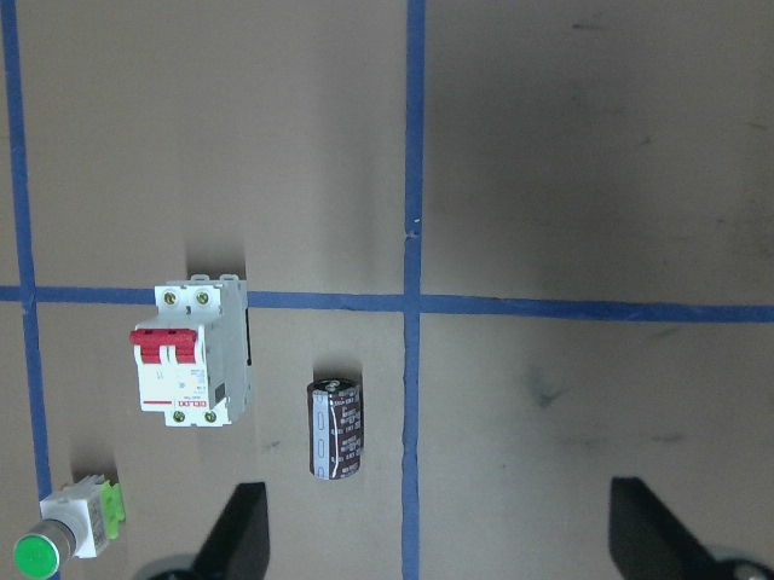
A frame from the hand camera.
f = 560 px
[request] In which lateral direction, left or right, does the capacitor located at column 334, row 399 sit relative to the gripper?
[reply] left
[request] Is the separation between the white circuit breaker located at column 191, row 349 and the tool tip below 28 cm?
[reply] yep
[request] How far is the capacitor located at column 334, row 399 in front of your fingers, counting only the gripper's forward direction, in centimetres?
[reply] 15.3
